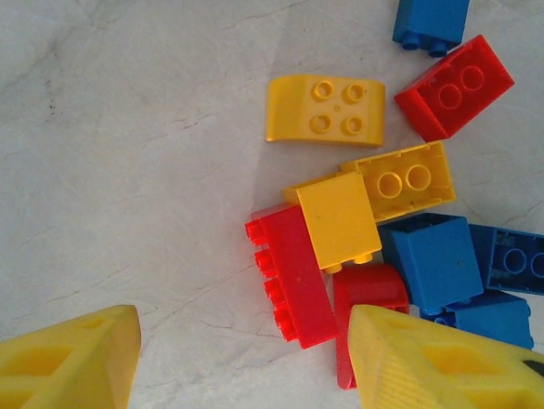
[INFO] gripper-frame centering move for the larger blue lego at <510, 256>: 142 mm to the right / 44 mm down
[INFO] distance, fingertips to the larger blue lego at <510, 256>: 173 mm
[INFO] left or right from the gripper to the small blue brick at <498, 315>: right
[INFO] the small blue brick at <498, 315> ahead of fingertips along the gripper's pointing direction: 62 mm
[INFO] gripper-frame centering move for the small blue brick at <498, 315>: 124 mm to the right / 61 mm down
